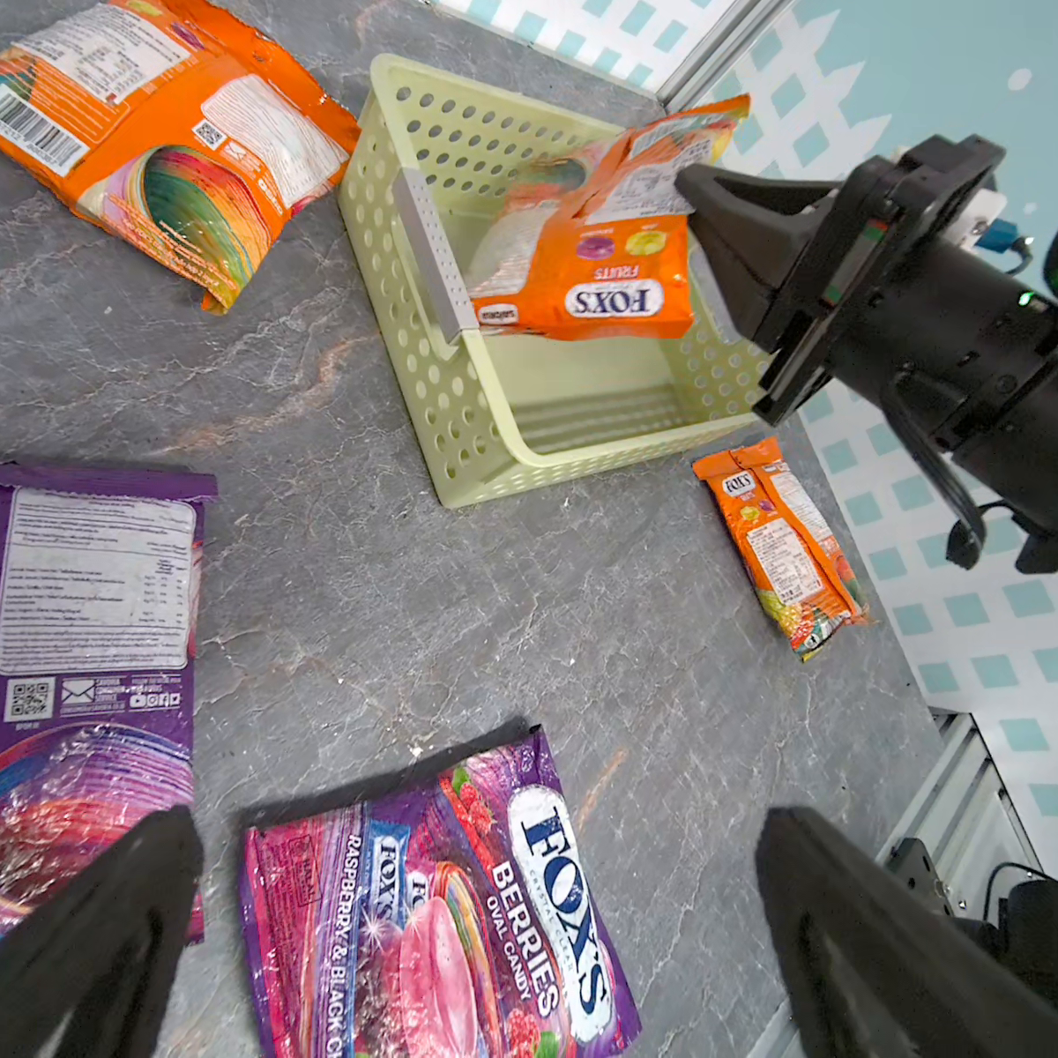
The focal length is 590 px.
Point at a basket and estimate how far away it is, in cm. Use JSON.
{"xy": [598, 394], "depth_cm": 43.6}
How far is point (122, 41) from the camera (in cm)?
27.5
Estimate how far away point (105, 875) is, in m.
0.077
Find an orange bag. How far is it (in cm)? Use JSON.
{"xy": [780, 531], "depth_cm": 47.2}
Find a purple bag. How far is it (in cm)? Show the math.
Pixel: (421, 920)
Endpoints: (255, 999), (591, 887)
Size in the image = √((591 − 255)² + (999 − 887)²) = 354 px
Actual size ≈ 14.6 cm
Distance from the camera = focal length × actual size / size in the image = 590 × 14.6 / 354 = 24.3 cm
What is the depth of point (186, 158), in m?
0.271
